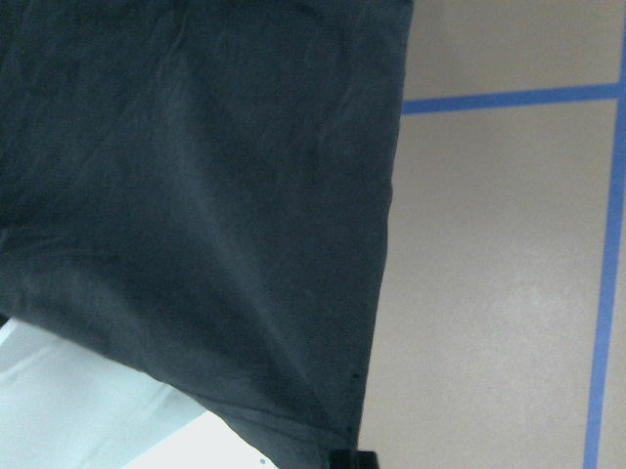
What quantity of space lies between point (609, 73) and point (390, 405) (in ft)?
0.969

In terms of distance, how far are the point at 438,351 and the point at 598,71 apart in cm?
22.9

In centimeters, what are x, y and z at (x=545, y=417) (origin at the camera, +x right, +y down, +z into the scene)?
(18.1, 14.5, 35.4)

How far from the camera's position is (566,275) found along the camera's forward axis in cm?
32.7

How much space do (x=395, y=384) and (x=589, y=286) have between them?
0.166m

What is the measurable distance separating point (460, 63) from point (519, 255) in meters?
0.144

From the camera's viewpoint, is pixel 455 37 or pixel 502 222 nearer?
pixel 455 37

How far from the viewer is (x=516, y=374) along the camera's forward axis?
0.352m

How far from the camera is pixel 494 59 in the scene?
1.006ft

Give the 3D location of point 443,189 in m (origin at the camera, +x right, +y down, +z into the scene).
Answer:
(0.095, -0.032, 0.333)

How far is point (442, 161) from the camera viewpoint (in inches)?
12.95

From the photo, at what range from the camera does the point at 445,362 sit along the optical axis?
364mm

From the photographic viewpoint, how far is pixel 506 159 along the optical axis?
1.047ft

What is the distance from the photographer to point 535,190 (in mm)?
319

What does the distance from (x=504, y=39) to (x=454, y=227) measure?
13.2 centimetres

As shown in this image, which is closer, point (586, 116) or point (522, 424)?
point (586, 116)

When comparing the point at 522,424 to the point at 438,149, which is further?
the point at 522,424

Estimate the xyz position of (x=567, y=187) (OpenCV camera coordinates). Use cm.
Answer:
(17.6, -3.2, 31.4)

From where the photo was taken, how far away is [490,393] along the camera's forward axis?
361 mm

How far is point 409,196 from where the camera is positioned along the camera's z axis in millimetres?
340

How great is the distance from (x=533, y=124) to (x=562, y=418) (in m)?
0.227
